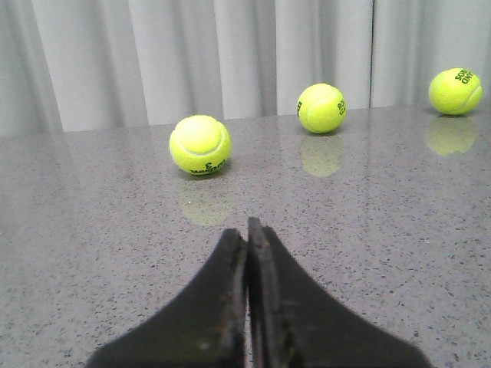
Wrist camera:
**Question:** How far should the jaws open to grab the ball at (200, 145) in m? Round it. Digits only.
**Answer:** 0.07

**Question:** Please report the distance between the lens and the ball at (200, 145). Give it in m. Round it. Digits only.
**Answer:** 0.40

